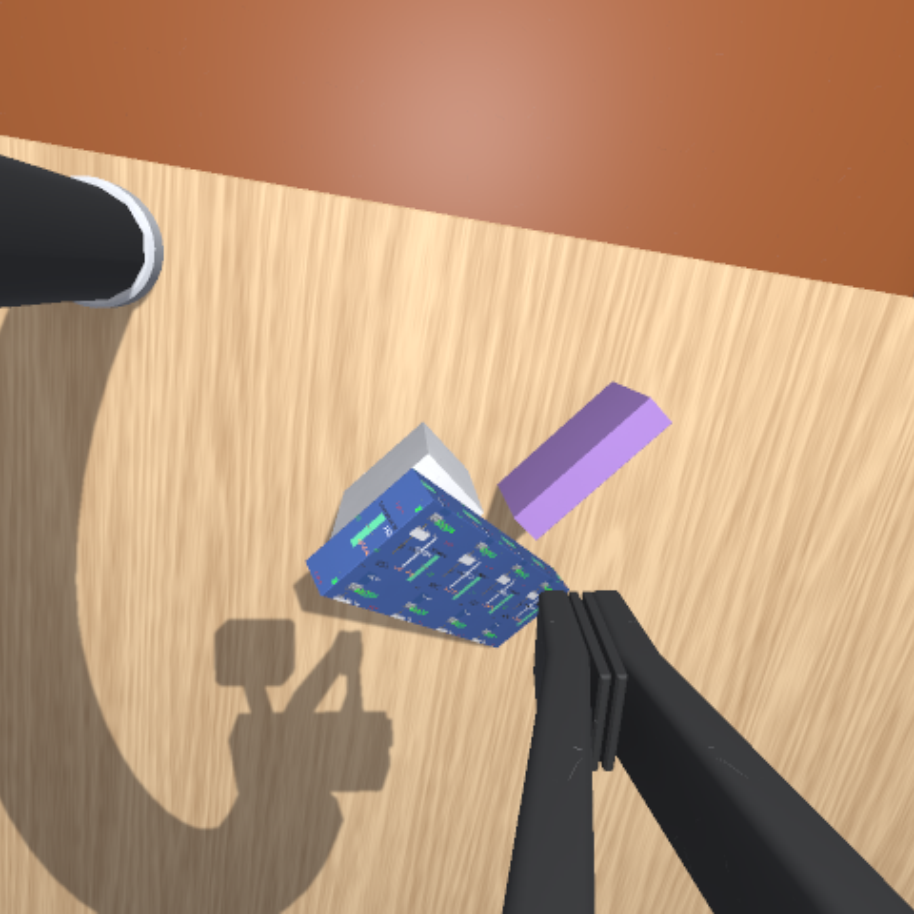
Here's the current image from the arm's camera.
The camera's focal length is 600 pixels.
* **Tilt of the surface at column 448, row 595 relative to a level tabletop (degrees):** 40
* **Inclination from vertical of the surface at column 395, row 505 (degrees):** 40
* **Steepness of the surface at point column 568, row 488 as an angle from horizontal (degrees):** 1
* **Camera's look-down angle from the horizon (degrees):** 74
